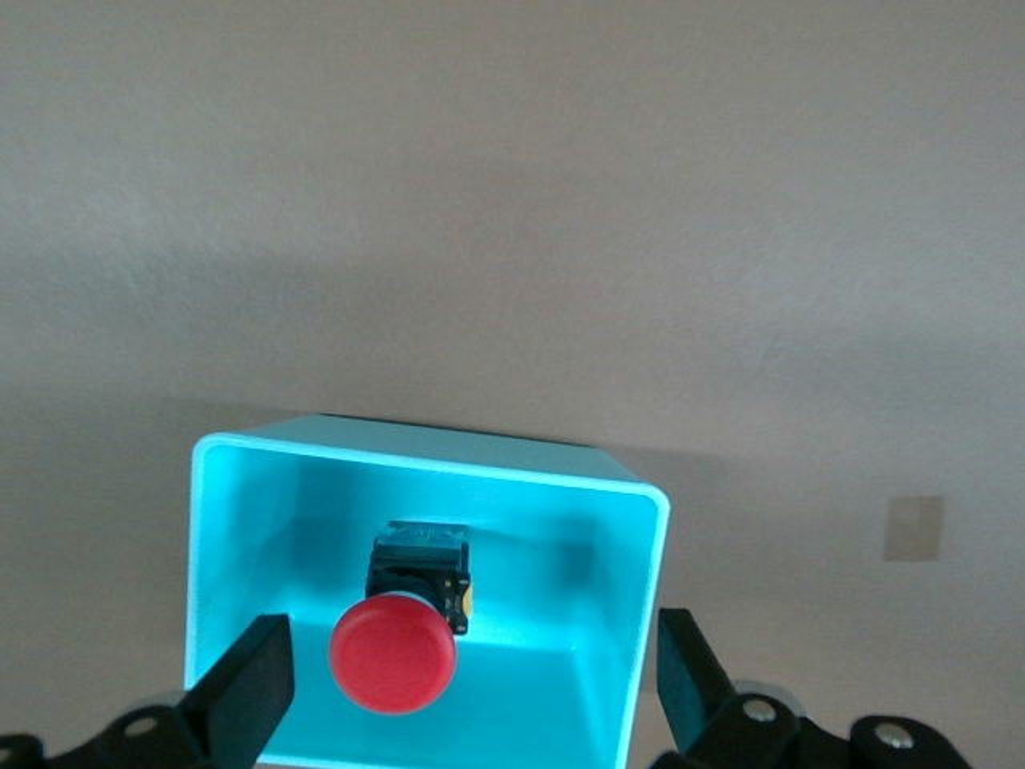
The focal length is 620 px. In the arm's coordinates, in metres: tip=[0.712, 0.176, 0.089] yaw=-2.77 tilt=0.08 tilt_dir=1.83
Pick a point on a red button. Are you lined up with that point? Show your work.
Red button: at (393, 644)
Spot straight below the gripper: (494, 502)
Offset right in the picture: about -0.027 m
Offset up in the picture: about -0.015 m
Picture right, in the arm's axes = (cos(yaw), sin(yaw)) = (cos(-2.77), sin(-2.77)) = (-0.932, -0.363)
Picture up, in the arm's axes = (-sin(yaw), cos(yaw)) = (0.363, -0.932)
Move = offset right * picture right + offset up * picture up = -0.027 * (-0.932, -0.363) + (-0.015) * (0.363, -0.932) = (0.020, 0.024) m
Target = tip + move = (0.712, 0.176) + (0.020, 0.024) = (0.732, 0.200) m
Length of the move = sqrt(0.020^2 + 0.024^2) = 0.031 m
Lined up (within 0.02 m)? 0.031 >= 0.02, so no
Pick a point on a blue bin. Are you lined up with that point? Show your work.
Blue bin: at (293, 497)
Spot straight below the gripper: (494, 502)
Offset right in the picture: about -0.084 m
Offset up in the picture: about 0.004 m
Picture right, in the arm's axes = (cos(yaw), sin(yaw)) = (cos(-2.77), sin(-2.77)) = (-0.932, -0.363)
Picture up, in the arm's axes = (-sin(yaw), cos(yaw)) = (0.363, -0.932)
Move = offset right * picture right + offset up * picture up = -0.084 * (-0.932, -0.363) + 0.004 * (0.363, -0.932) = (0.080, 0.027) m
Target = tip + move = (0.712, 0.176) + (0.080, 0.027) = (0.792, 0.203) m
Length of the move = sqrt(0.080^2 + 0.027^2) = 0.084 m
Lined up (within 0.02 m)? 0.084 >= 0.02, so no
